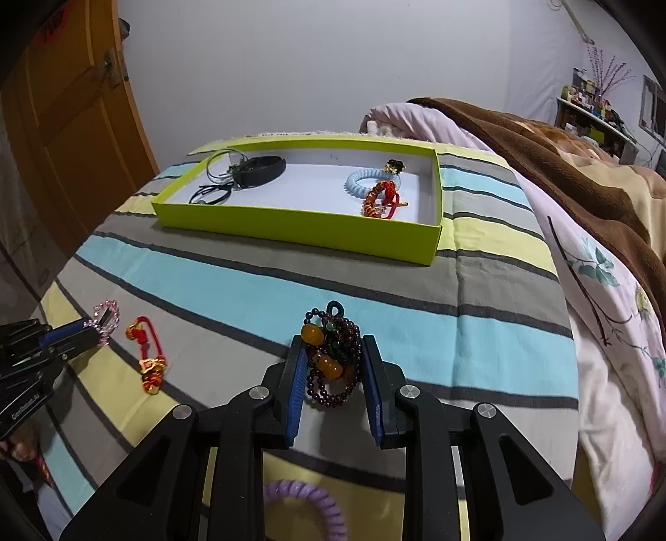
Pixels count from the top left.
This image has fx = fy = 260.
The spot at pixel x=422, y=276 further away than the spot at pixel x=344, y=99? -> no
distance from camera to the spot at pixel x=402, y=201? (Unit: centimetres) Reply in plain English. -> The range from the camera to the spot at pixel x=402, y=201 is 22.2 centimeters.
Camera-to-spot at pixel x=207, y=331 range? (Unit: centimetres) Reply in plain English. -> The depth at the spot at pixel x=207, y=331 is 15.0 centimeters.
what is distance of the spot at pixel x=335, y=485 to the camera
(Unit: centimetres) Reply in plain English. -> The depth at the spot at pixel x=335, y=485 is 8.9 centimeters.
how far between the spot at pixel x=274, y=74 and the spot at pixel x=422, y=276
(Unit: centimetres) Reply in plain English. -> The straight-line distance between the spot at pixel x=274, y=74 and the spot at pixel x=422, y=276 is 123.9 centimeters.
